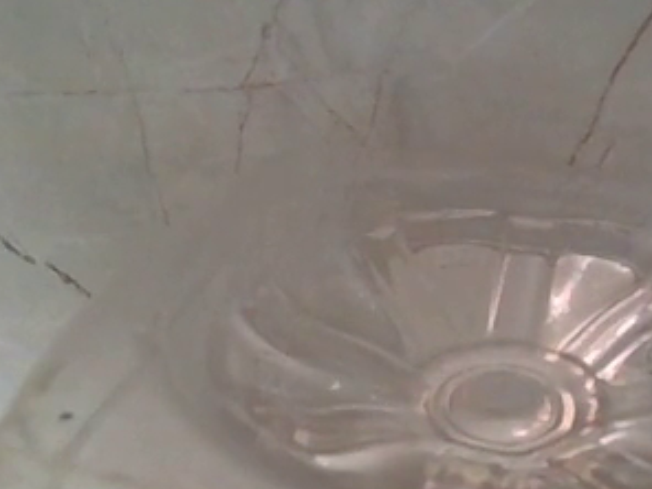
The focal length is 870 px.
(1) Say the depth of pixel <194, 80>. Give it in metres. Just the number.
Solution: 0.10
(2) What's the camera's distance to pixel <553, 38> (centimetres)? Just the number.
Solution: 8
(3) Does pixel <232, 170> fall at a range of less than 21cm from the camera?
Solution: yes
